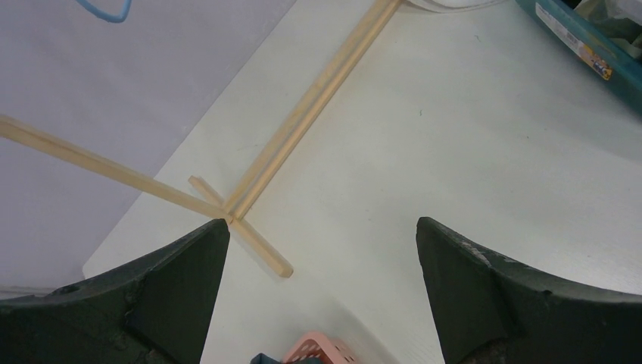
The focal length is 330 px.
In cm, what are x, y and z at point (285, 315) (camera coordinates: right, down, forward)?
(-5.4, 17.7, 43.6)

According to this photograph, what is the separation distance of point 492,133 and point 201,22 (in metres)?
0.515

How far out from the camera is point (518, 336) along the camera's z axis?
7.1cm

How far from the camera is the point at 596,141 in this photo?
0.357 meters

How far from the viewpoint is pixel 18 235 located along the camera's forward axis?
55.0 centimetres

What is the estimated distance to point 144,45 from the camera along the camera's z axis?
53.8 centimetres

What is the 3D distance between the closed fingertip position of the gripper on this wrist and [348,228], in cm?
29.9

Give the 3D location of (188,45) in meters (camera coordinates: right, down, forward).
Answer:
(-0.247, -0.246, 0.583)

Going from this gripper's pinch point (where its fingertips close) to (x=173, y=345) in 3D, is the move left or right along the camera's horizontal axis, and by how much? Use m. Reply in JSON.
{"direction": "left", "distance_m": 0.043}

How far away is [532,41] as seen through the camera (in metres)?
0.429

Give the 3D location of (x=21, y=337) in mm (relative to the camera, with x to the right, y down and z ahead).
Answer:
(-47, 24, 50)

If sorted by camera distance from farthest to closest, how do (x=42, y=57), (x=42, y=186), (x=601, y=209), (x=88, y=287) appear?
1. (x=42, y=186)
2. (x=42, y=57)
3. (x=601, y=209)
4. (x=88, y=287)

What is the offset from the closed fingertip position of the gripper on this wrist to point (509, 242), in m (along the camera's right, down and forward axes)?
(0.203, 0.046, 0.209)

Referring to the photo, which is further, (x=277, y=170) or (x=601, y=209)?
(x=277, y=170)

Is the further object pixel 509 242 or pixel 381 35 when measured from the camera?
pixel 381 35

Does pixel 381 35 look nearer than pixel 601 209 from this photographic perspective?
No

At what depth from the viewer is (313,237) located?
0.462 metres

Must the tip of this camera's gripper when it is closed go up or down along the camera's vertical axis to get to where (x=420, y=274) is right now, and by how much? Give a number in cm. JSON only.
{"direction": "down", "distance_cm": 8.9}

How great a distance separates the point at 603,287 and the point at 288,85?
0.519 metres

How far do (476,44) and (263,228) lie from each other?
0.412 meters

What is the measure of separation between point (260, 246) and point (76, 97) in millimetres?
375

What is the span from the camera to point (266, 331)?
1.444ft

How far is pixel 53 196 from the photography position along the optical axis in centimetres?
55.7

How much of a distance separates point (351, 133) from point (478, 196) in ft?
0.661

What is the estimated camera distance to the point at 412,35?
20.39 inches

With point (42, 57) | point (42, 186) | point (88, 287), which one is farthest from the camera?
point (42, 186)

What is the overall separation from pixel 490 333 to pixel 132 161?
67.8 cm
